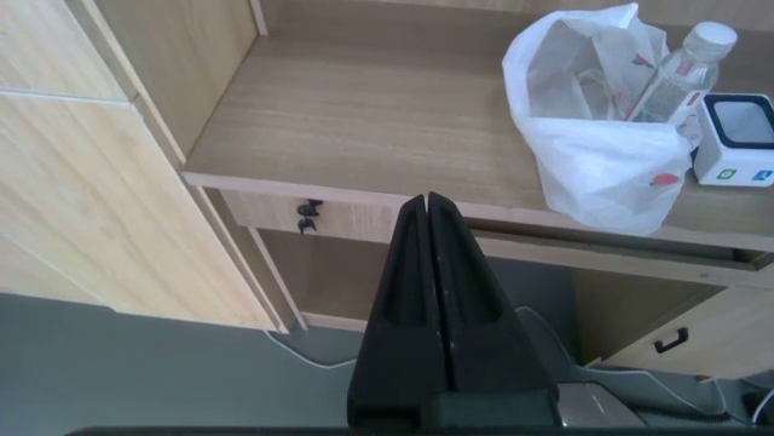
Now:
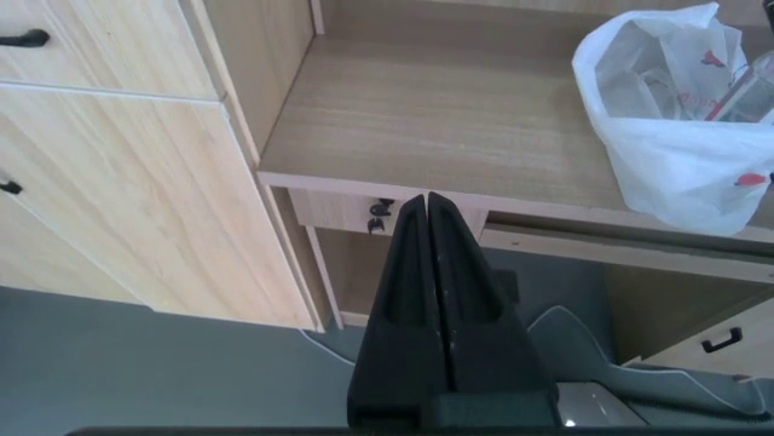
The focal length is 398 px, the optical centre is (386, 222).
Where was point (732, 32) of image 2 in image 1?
[655, 31]
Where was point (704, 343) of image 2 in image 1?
[656, 343]
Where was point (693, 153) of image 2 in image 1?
[602, 152]
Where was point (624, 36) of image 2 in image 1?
[557, 37]
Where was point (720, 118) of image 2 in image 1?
[633, 117]
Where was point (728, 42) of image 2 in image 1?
[653, 42]
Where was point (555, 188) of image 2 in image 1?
[478, 188]
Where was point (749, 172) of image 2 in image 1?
[662, 172]
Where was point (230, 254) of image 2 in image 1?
[176, 255]
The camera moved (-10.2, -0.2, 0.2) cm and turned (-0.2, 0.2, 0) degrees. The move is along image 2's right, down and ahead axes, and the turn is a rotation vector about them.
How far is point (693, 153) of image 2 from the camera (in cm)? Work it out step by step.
In image 1: (602, 152)
Lens distortion: small
With the camera's turn undone = (602, 152) rotated by (0.2, -0.2, 0) degrees = (600, 151)
Shift in x = 600 − 693 = -93 px
Pixels from centre = 600 − 386 = 214 px
Depth = (focal length × move right − pixels from centre × move ahead) / shift = (398 × (-10.2) − 214 × 0.2) / (-93) = (-4059.6 − 42.8) / (-93) = -4102.4 / (-93) = 44.1 cm
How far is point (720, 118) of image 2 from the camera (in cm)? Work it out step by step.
In image 1: (633, 117)
Lens distortion: small
With the camera's turn undone = (633, 117) rotated by (0.2, -0.2, 0) degrees = (631, 116)
Shift in x = 631 − 720 = -89 px
Pixels from centre = 631 − 386 = 245 px
Depth = (focal length × move right − pixels from centre × move ahead) / shift = (398 × (-10.2) − 245 × 0.2) / (-89) = (-4059.6 − 49) / (-89) = -4108.6 / (-89) = 46.2 cm
